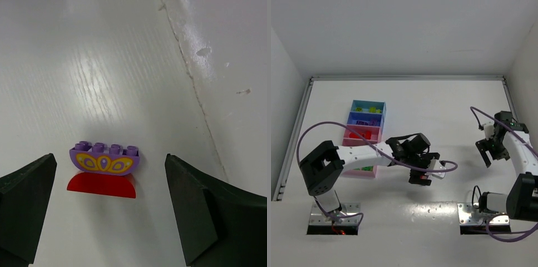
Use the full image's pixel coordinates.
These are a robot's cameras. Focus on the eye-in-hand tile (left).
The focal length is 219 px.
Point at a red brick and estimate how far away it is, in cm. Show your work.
Pixel: (101, 186)
Opposite edges: (69, 180), (134, 188)
Size in the image = √((134 − 69)² + (188 − 180)²) = 65 px
Real size ≈ 6.2 cm
Distance = focal length × real size / size in the image = 219 × 6.2 / 65 = 20.9 cm
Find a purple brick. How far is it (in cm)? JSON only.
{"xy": [104, 159], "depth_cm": 19.5}
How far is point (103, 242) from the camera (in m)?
0.232
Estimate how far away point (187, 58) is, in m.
0.204
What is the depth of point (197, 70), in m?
0.204
